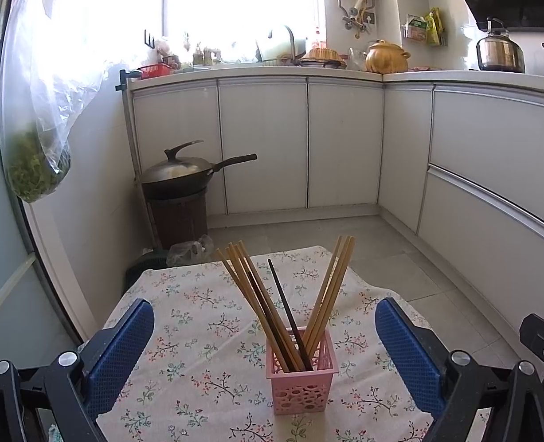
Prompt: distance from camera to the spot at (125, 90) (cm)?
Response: 70.7 cm

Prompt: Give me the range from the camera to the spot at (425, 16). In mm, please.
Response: 1137 mm

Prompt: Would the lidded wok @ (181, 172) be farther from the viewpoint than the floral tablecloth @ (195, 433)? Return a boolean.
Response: true

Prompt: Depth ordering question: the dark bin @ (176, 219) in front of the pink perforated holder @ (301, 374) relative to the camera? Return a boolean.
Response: false

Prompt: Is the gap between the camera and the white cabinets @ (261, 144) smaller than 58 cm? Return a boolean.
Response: false

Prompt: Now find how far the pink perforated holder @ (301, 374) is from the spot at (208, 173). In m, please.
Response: 0.843 m

